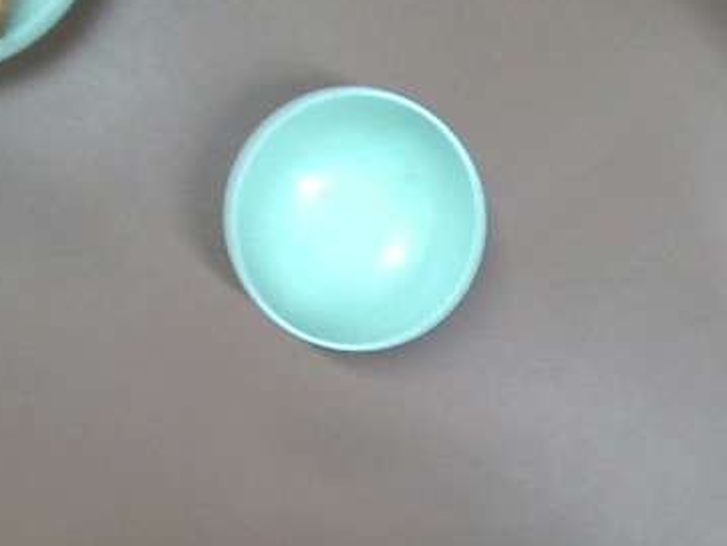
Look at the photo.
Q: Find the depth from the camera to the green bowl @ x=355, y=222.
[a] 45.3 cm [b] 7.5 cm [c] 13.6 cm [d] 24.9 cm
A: [a]
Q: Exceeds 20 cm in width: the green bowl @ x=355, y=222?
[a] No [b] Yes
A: [a]
